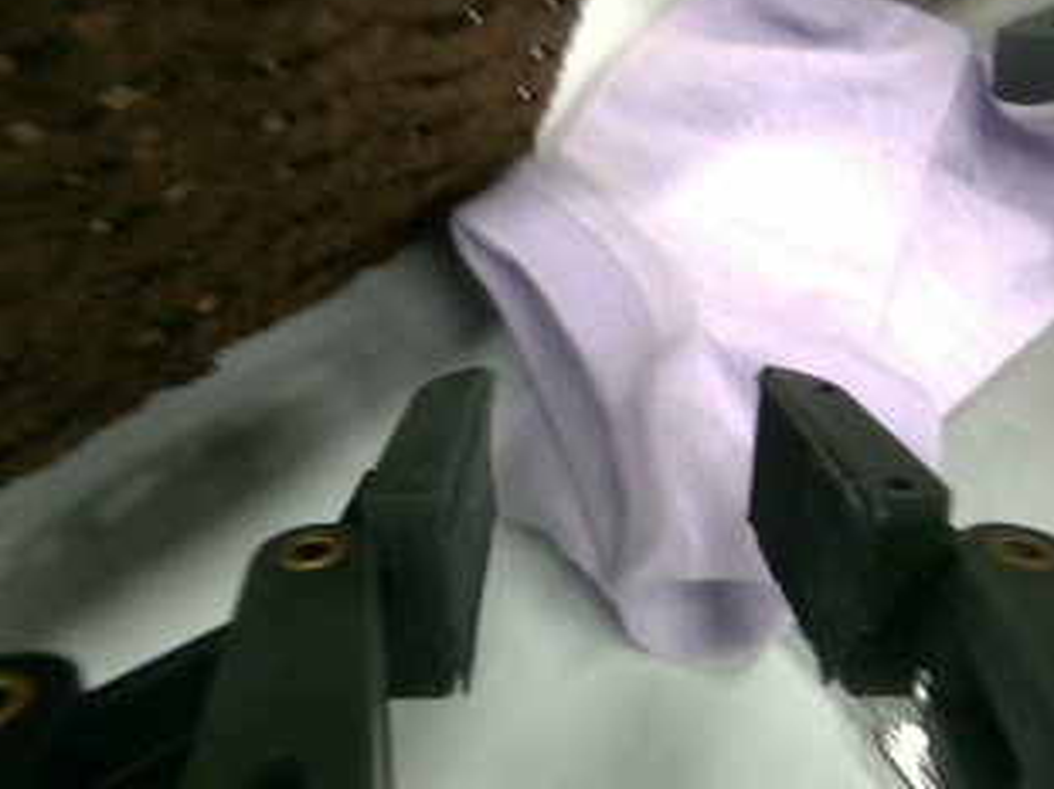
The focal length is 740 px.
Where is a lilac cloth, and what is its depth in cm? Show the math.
Position in the image: (797, 209)
Edge pixels: (570, 130), (938, 454)
Size in the image = √((938 − 570)² + (454 − 130)²) = 490 px
True size ≈ 10.6 cm
Distance = focal length × true size ÷ size in the image = 740 × 10.6 ÷ 490 = 16.0 cm
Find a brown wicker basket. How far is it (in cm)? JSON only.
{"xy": [147, 147], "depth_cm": 8.8}
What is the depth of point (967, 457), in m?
0.170
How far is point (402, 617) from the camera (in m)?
0.074
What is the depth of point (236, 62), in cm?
8.7
